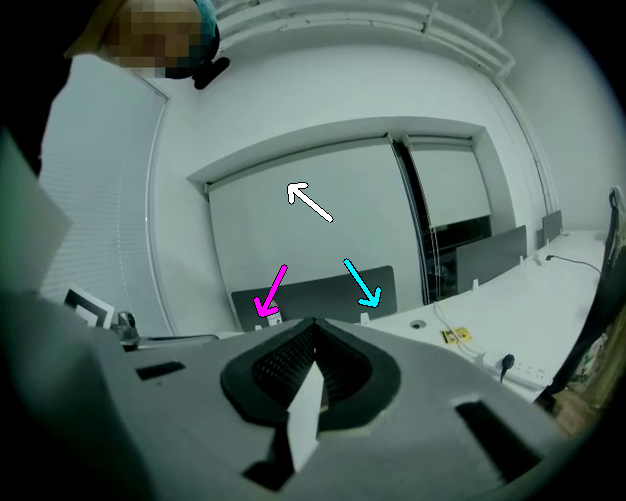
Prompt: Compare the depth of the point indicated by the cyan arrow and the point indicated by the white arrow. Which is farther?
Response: Looks like the point indicated by the white arrow.

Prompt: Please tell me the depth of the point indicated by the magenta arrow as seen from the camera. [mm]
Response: Roughly 672 mm from the viewpoint.

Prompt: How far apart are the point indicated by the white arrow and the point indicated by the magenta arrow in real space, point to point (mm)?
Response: My estimate is 724 mm.

